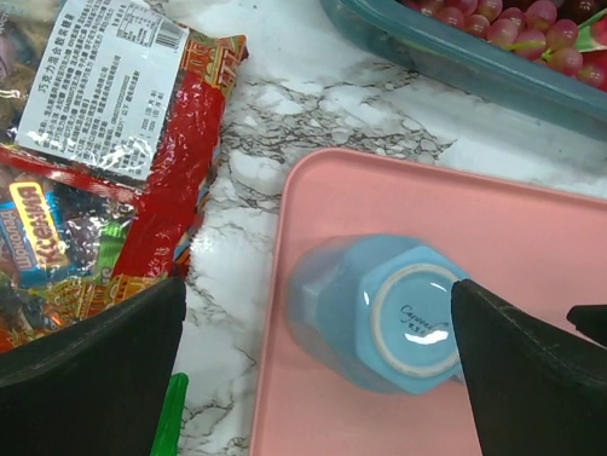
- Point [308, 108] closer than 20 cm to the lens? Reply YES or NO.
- NO
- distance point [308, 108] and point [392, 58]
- 7.0 cm
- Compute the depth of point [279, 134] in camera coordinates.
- 30.6 cm
